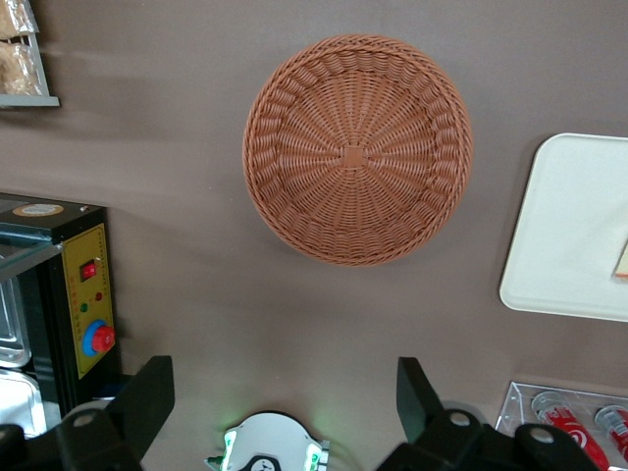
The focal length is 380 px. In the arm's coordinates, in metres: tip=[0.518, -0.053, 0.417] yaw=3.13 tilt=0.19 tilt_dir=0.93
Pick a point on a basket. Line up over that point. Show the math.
Basket: at (358, 149)
Spot straight below the gripper: (337, 189)
Offset right in the image ≈ 0.028 m
Offset up in the image ≈ 0.056 m
Image right, in the arm's axes = (cos(yaw), sin(yaw)) = (cos(3.13), sin(3.13)) = (-1.000, 0.012)
Image up, in the arm's axes = (-sin(yaw), cos(yaw)) = (-0.012, -1.000)
Move = offset right × image right + offset up × image up = 0.028 × (-1.000, 0.012) + 0.056 × (-0.012, -1.000) = (-0.029, -0.056) m
Target = tip + move = (0.518, -0.053) + (-0.029, -0.056) = (0.489, -0.109) m
Distance to move = √((-0.029)² + (-0.056)²) = 0.063 m
Lined up before the move (within 0.02 m)? 0.063 ≥ 0.02, so no
